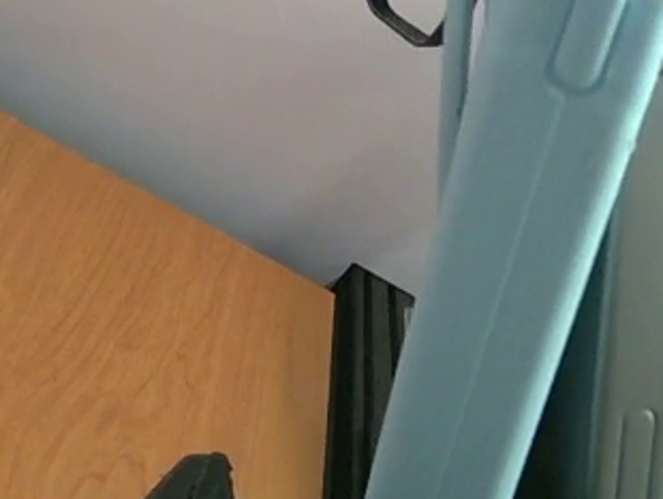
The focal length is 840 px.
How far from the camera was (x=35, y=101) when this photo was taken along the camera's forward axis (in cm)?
76.0

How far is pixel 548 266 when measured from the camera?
62mm

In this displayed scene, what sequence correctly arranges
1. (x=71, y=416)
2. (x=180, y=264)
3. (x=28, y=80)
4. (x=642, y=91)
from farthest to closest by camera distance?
(x=28, y=80) > (x=180, y=264) > (x=71, y=416) > (x=642, y=91)

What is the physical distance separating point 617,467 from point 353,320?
2.302 feet

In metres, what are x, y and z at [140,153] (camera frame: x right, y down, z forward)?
(-0.181, -0.091, 0.786)

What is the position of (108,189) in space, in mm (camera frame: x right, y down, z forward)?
(-191, -51, 712)

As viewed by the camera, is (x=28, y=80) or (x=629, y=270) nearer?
(x=629, y=270)

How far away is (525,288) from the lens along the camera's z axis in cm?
6.3

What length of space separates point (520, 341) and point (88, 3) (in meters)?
0.722

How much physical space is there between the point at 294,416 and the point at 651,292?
0.588 metres

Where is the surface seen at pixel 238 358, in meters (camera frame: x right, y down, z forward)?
(-0.072, 0.084, 0.653)

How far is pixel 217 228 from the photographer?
0.827 metres

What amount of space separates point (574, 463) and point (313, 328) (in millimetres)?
665

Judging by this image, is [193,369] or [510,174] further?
[193,369]

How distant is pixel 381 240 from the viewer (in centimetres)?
83.6

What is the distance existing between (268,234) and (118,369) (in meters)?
0.287

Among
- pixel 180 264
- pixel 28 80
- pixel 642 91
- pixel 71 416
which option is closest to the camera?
pixel 642 91

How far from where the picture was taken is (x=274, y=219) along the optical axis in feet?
2.700

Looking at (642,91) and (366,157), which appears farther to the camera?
(366,157)

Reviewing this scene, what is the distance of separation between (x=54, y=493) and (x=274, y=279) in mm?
322

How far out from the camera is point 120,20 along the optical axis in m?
0.721

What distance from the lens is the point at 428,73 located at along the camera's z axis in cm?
74.2

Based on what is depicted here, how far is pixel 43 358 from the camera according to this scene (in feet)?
1.779
